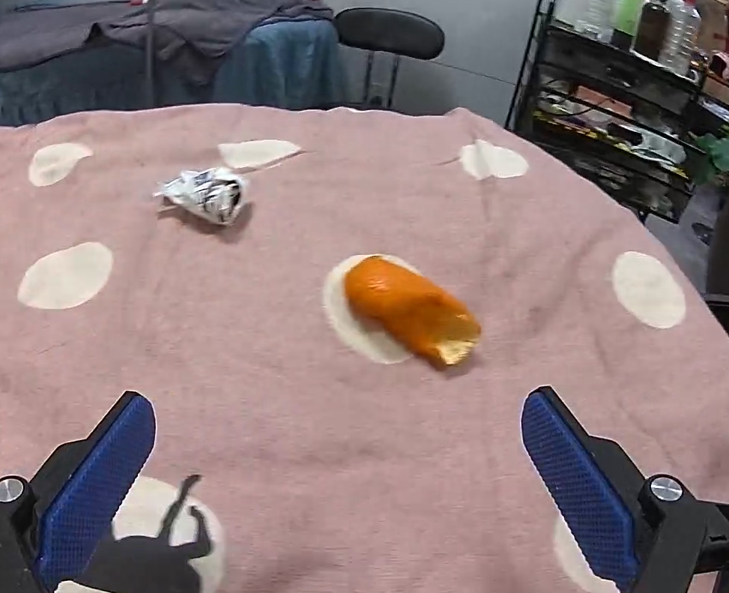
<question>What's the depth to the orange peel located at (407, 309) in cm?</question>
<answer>roughly 24.8 cm</answer>
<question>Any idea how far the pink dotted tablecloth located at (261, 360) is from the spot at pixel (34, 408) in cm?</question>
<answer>roughly 11.7 cm</answer>
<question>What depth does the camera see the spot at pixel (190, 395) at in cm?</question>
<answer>roughly 19.2 cm</answer>
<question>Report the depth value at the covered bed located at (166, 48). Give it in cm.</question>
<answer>roughly 72.8 cm</answer>
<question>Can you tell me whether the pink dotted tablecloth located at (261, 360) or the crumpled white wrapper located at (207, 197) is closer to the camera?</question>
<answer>the pink dotted tablecloth</answer>
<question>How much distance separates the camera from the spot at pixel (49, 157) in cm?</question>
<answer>roughly 35.4 cm</answer>
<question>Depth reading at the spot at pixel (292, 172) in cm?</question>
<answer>roughly 33.7 cm</answer>
